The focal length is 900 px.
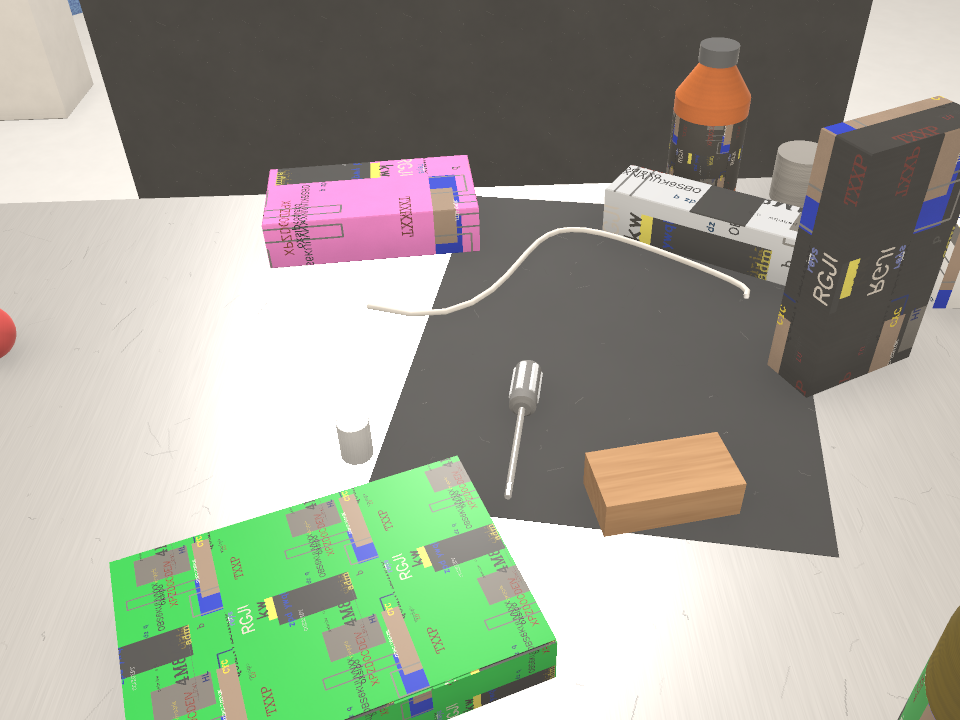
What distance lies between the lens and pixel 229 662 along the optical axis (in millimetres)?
407

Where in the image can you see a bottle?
(710,117)

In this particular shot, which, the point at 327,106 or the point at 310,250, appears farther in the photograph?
the point at 327,106

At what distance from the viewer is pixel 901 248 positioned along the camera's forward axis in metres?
0.528

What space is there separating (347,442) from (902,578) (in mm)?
311

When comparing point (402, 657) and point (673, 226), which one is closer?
point (402, 657)

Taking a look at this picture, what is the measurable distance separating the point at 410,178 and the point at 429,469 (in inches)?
12.49

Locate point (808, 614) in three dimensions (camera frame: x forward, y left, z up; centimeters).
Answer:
(45.4, -16.5, -12.8)

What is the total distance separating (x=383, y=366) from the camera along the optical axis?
61.3 centimetres

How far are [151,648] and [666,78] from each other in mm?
897

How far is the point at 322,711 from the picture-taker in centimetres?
38.8

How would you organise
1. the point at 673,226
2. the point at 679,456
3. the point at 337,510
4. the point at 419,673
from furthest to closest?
the point at 673,226, the point at 679,456, the point at 337,510, the point at 419,673

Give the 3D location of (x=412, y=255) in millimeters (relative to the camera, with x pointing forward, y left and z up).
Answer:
(715, 54, 83)

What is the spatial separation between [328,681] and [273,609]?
0.161 feet

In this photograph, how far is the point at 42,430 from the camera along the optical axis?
57.3cm

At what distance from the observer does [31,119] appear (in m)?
2.822

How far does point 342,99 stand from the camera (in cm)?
108.9

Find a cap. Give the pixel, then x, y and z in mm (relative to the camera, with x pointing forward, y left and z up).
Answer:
(354,437), at (528, 73, -45)

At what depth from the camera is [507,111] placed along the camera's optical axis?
1103 mm
